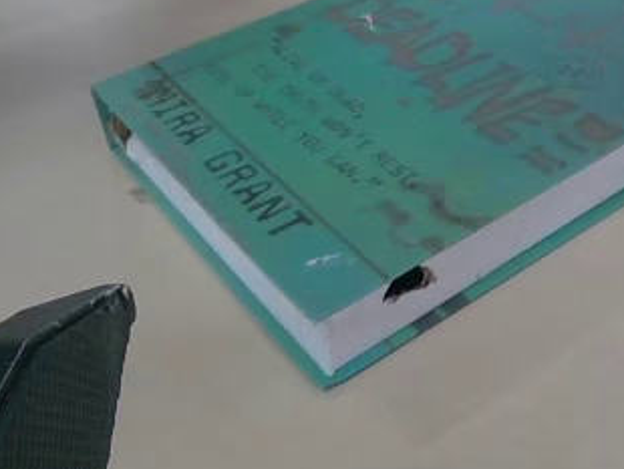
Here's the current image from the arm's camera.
| point (49, 361) compared to point (254, 109), nearer | Point (49, 361). |
| point (302, 323) / point (49, 361) distance | 15.7cm. |
| point (117, 168) / point (333, 204) distance | 11.9cm. |
| farther from camera (point (302, 323) vs point (111, 244)) | Point (111, 244). |
